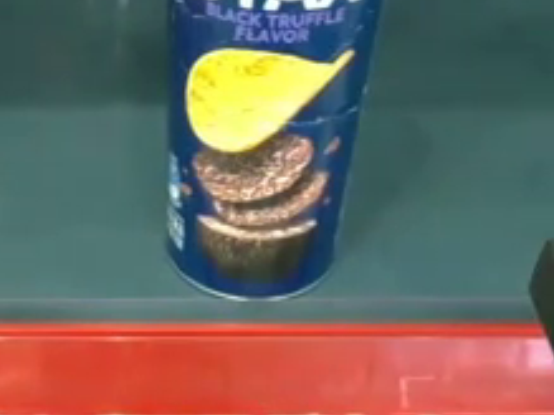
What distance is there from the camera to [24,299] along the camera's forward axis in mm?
290

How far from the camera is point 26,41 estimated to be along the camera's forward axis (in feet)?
1.477

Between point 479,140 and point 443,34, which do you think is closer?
point 479,140

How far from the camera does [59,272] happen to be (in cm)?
30.4

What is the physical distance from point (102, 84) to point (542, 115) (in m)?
0.214

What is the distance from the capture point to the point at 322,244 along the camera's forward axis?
299mm

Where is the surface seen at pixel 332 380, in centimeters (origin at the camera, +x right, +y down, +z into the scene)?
(1.9, 6.1, 29.2)

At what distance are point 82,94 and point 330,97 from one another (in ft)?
0.625

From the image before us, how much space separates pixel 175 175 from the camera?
0.946 ft

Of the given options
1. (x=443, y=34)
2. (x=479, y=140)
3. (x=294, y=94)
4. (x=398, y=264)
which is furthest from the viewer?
(x=443, y=34)

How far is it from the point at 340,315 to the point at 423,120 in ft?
0.491

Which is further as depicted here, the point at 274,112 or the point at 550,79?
the point at 550,79

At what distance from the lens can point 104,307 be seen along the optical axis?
291 mm

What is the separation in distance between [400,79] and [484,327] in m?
0.181

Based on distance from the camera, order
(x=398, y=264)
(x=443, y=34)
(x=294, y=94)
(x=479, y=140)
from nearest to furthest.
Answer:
(x=294, y=94) → (x=398, y=264) → (x=479, y=140) → (x=443, y=34)

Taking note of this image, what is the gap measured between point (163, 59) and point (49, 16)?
0.268 ft

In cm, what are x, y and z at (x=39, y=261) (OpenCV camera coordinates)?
(-9.1, 2.1, 30.8)

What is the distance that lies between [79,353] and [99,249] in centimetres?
5.0

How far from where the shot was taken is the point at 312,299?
0.987ft

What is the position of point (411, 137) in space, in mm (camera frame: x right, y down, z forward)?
(60, -30, 401)

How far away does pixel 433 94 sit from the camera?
0.435 meters

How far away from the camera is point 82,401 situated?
0.285 meters

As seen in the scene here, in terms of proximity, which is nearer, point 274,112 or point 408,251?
point 274,112
